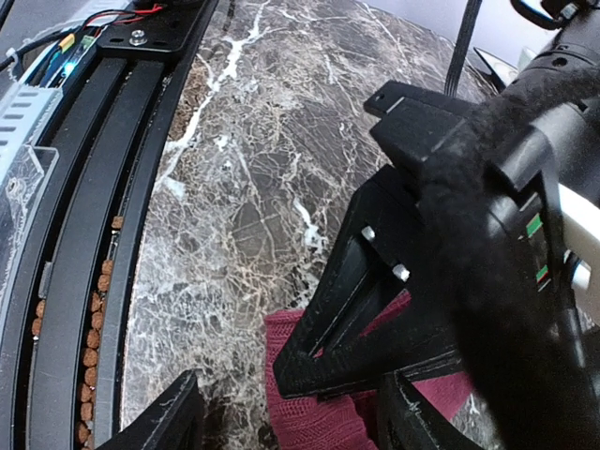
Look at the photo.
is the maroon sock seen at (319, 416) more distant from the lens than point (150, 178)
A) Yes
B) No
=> B
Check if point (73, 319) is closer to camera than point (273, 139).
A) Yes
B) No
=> A
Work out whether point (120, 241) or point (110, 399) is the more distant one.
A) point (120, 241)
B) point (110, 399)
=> A
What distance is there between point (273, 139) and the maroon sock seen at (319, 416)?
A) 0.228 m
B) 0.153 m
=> B
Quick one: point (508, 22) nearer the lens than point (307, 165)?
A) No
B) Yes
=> A
